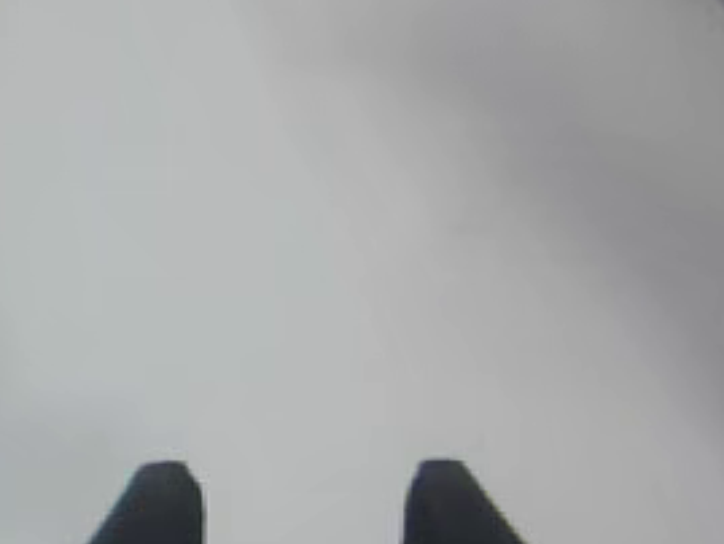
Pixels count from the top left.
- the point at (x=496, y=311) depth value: 55cm
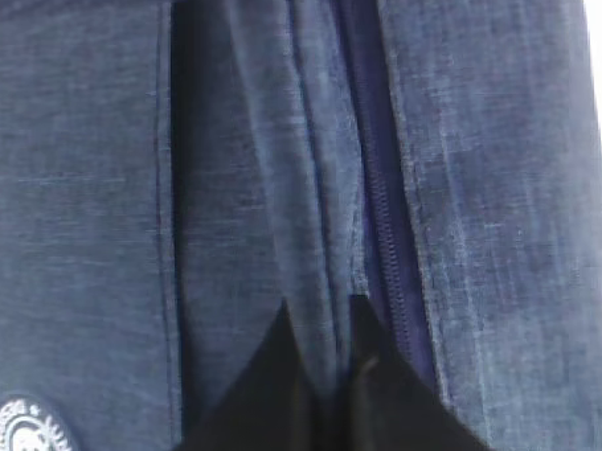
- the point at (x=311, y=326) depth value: 10cm
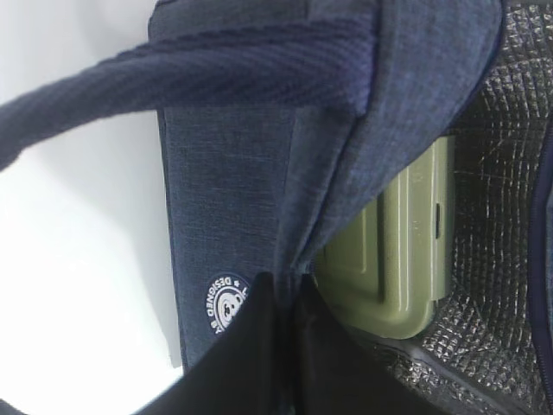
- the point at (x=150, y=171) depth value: 24cm
